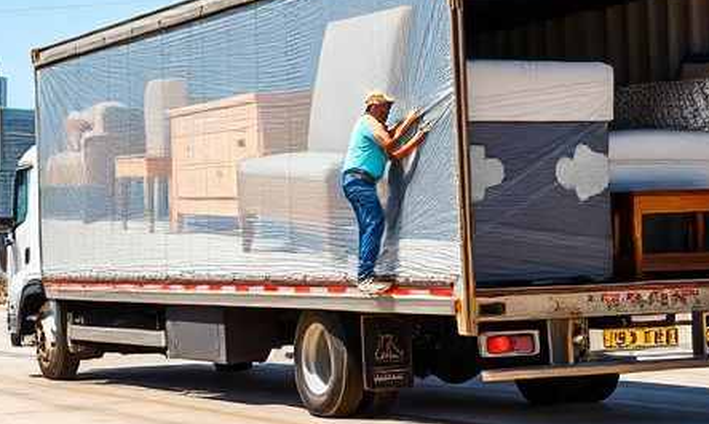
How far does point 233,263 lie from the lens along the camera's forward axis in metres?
14.9

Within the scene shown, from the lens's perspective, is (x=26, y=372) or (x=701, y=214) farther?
(x=26, y=372)

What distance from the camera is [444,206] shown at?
12094 mm

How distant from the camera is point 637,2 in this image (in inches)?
602

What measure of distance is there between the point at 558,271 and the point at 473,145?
1.23 metres

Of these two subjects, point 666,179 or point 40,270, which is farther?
point 40,270

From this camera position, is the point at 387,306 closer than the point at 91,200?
Yes

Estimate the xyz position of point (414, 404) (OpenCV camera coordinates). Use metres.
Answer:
(0.57, 1.82, 15.63)

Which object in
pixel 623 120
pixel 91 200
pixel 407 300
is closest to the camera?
pixel 407 300

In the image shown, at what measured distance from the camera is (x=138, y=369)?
2185cm

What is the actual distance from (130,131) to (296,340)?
151 inches

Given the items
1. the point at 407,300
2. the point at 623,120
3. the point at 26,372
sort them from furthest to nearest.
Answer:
the point at 26,372 > the point at 623,120 > the point at 407,300

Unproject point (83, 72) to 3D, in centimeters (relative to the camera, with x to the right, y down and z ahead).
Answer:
(-302, -156, 1831)

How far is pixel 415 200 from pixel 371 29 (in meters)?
1.47

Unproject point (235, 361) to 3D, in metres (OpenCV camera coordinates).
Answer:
(-1.11, 1.39, 15.38)

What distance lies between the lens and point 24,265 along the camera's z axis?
2045 cm

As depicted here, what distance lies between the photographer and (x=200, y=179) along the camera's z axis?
15.5 m

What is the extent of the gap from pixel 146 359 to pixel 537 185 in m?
12.3

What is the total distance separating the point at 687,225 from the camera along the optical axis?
45.0ft

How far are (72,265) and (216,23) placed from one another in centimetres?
465

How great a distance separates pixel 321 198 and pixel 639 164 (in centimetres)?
260

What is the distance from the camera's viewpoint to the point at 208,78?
605 inches

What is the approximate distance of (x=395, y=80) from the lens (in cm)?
1270
